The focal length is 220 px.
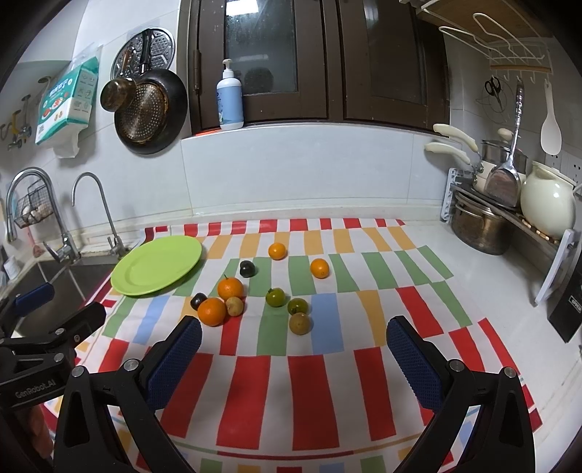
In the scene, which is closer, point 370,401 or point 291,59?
point 370,401

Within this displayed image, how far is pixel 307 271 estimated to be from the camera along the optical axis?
1.295 feet

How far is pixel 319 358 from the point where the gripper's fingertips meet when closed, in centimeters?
14.7

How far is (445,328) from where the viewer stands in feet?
0.828

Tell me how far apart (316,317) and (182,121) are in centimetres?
50.4

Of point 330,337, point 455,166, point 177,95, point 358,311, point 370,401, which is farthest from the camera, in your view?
point 455,166

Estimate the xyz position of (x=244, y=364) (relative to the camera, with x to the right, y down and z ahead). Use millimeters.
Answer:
(-59, 134, 235)

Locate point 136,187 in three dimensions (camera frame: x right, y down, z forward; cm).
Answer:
(-44.1, -17.6, 49.2)

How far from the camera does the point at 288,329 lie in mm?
282

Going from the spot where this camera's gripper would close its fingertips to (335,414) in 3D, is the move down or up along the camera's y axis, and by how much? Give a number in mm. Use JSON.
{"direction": "down", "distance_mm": 128}

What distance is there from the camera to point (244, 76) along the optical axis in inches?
17.43

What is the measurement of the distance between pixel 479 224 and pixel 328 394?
502 mm

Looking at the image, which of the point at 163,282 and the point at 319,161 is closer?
the point at 163,282

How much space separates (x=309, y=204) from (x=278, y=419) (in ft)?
1.553

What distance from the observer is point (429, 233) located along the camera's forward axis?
50.0 centimetres

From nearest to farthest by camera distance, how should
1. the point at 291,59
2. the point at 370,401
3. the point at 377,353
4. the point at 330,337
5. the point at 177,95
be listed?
1. the point at 370,401
2. the point at 377,353
3. the point at 330,337
4. the point at 177,95
5. the point at 291,59

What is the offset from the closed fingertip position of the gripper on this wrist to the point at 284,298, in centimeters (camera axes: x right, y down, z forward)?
(-1.6, 3.2, 18.7)

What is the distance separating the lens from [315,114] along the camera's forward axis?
19.59 inches

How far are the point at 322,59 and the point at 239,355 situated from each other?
65.1 cm

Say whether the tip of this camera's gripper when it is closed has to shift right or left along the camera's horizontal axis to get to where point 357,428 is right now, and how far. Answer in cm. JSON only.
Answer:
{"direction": "right", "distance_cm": 6.0}

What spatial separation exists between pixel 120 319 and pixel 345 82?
28.16 inches

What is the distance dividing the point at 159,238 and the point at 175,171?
187 millimetres

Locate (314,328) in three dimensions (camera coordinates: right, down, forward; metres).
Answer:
(0.026, 0.103, 0.282)

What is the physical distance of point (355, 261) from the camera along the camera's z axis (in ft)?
1.360

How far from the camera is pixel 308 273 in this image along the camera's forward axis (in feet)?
1.271

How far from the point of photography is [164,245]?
475mm

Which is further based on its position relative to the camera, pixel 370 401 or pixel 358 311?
pixel 358 311
